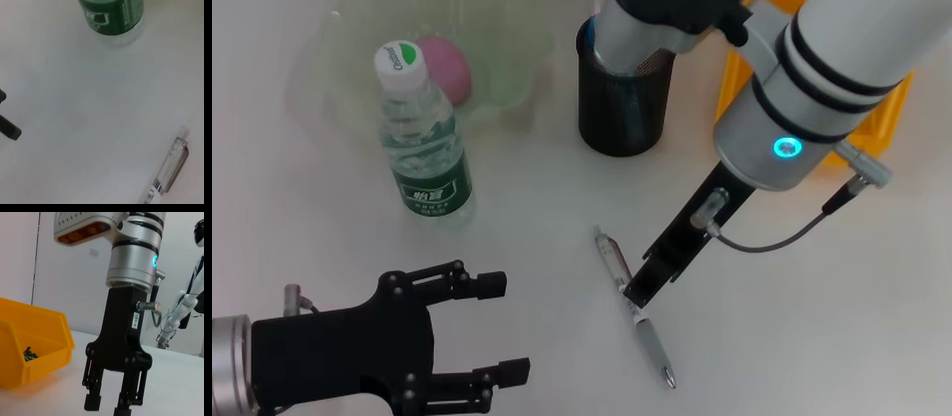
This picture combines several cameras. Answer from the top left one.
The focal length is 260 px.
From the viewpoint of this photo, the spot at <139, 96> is 26.4 cm away.
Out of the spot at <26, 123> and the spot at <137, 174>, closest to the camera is the spot at <137, 174>.
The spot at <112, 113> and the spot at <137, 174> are 6.3 cm apart.
